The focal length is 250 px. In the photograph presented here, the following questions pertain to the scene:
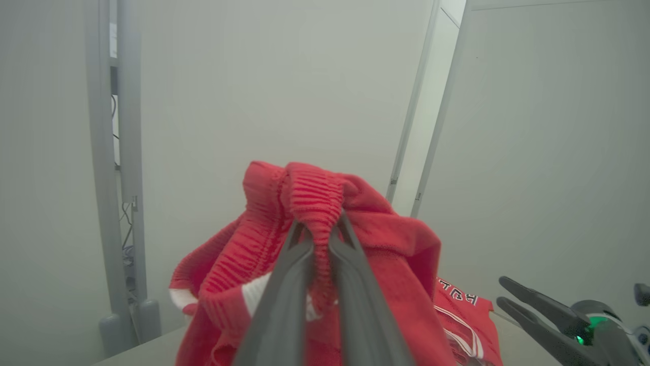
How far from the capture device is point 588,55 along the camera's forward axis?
2.278ft

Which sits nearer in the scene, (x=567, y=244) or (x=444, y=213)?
(x=567, y=244)

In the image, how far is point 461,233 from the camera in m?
0.99

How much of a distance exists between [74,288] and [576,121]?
1324 mm

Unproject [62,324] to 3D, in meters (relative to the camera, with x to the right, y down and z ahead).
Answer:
(-0.500, 0.280, 0.454)

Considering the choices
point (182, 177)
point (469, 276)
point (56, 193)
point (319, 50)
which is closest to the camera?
point (56, 193)

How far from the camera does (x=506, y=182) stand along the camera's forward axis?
889mm

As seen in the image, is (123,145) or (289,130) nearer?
(123,145)

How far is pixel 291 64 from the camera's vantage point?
2.157ft

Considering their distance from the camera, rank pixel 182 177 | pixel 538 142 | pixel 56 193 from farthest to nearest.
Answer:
pixel 538 142 → pixel 182 177 → pixel 56 193

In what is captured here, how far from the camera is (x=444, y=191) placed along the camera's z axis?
104.7 centimetres

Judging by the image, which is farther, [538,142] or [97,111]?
[538,142]

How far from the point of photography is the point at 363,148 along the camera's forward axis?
97.2cm

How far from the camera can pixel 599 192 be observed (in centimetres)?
69.4

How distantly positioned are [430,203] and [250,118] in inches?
32.74

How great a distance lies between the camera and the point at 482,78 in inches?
35.46

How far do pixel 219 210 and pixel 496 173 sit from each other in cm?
93.9

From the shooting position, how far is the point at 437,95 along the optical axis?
107.8cm

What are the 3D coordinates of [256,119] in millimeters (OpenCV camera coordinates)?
(-167, -147, 633)

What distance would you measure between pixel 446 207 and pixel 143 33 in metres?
1.09

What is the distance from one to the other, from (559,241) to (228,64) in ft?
3.52

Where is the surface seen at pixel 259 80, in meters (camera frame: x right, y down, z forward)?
(-0.155, -0.236, 0.609)

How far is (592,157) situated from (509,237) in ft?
1.14
